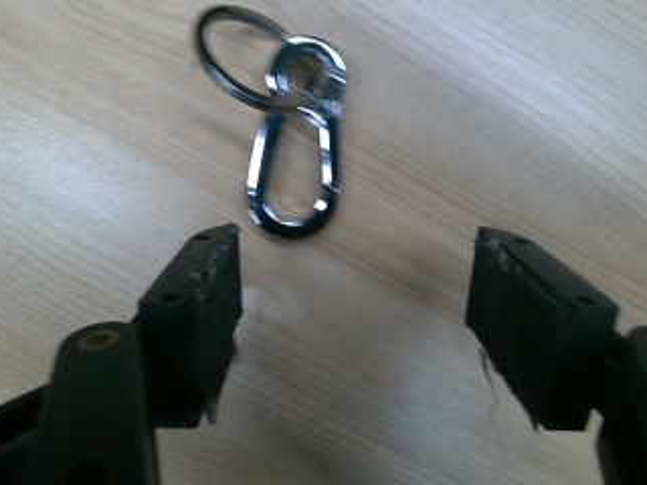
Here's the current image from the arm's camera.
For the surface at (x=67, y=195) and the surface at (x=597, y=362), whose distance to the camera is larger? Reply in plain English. From the camera's viewpoint, the farther of the surface at (x=67, y=195) and the surface at (x=597, y=362) is the surface at (x=67, y=195).
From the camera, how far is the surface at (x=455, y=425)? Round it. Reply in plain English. The depth of the surface at (x=455, y=425) is 5 inches.
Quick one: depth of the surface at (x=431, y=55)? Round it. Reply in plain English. Relative to the camera, the surface at (x=431, y=55) sits at a depth of 4 inches.
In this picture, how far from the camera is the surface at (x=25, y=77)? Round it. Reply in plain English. The scene depth at the surface at (x=25, y=77) is 4 inches.
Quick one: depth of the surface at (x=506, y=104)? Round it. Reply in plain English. The surface at (x=506, y=104) sits 4 inches from the camera.
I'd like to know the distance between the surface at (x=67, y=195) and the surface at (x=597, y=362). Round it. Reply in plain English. As the crow flies, the surface at (x=67, y=195) to the surface at (x=597, y=362) is 5 inches.
